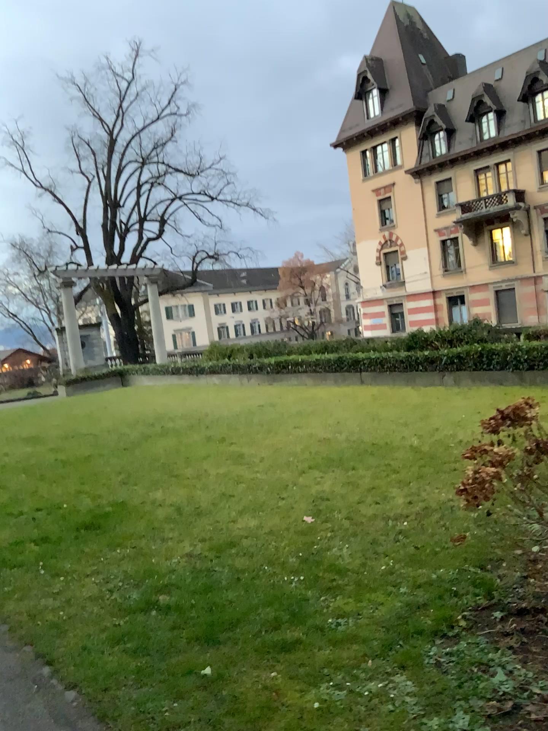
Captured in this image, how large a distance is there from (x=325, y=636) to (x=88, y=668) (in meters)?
1.14

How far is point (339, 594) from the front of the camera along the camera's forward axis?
10.9 feet

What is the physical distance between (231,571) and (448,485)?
2.03m

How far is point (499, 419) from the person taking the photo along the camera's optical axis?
3.09 m

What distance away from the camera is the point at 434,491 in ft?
15.8

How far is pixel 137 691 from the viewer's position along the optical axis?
8.67 feet

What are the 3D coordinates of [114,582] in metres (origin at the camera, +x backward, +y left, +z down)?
(-3.89, 1.02, 1.44)

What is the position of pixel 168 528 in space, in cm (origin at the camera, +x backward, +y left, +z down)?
(-484, 83, 136)

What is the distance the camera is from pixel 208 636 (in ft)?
10.1

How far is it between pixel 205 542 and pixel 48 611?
3.88 ft

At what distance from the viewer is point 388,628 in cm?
289

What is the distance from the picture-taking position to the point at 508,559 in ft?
9.55

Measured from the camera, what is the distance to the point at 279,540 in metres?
4.30

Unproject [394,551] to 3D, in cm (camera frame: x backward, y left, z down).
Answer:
(-379, -75, 121)

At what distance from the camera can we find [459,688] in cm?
239
